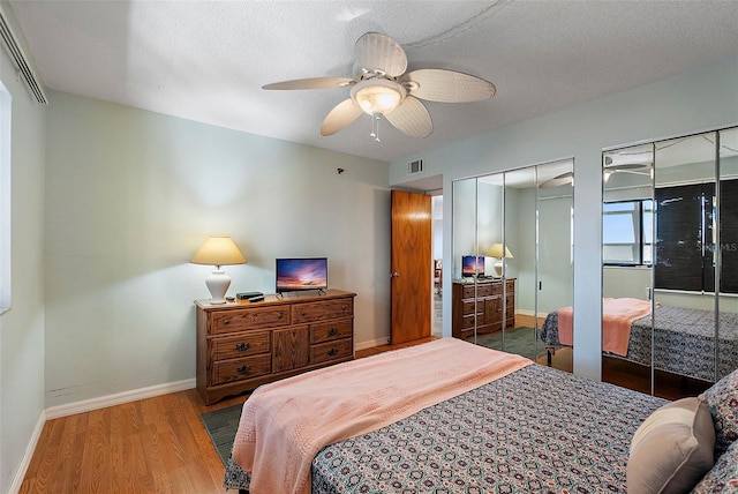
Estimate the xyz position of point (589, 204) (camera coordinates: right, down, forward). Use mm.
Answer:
(1869, -356, 2852)

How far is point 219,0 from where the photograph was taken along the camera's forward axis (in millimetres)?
1677

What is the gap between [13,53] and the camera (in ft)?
5.71

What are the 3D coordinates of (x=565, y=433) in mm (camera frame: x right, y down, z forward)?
(791, 750, 1356)

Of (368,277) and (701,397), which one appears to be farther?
(368,277)

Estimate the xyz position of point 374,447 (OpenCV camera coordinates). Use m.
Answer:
(0.02, 0.75, 1.25)

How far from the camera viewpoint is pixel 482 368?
201 centimetres

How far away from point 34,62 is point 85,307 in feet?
5.94

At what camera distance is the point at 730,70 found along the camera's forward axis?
219 cm

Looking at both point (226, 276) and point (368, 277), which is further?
point (368, 277)

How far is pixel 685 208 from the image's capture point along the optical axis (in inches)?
96.2

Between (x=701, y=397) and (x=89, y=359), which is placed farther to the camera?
(x=89, y=359)

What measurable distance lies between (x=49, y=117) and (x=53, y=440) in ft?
7.85

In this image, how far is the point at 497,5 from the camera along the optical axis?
5.56 feet

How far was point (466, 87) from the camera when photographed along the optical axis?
5.95 ft

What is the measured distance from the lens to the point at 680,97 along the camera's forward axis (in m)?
2.39

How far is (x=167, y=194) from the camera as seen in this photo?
3.14m

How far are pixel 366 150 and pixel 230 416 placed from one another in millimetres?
3170

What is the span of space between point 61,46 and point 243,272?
220 cm

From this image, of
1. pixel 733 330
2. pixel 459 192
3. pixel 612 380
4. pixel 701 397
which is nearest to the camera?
pixel 701 397

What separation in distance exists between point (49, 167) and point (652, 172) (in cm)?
466

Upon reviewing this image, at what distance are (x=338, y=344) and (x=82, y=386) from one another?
2214 mm

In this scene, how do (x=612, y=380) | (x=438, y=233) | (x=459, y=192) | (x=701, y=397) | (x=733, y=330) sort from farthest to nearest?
(x=438, y=233), (x=459, y=192), (x=612, y=380), (x=733, y=330), (x=701, y=397)
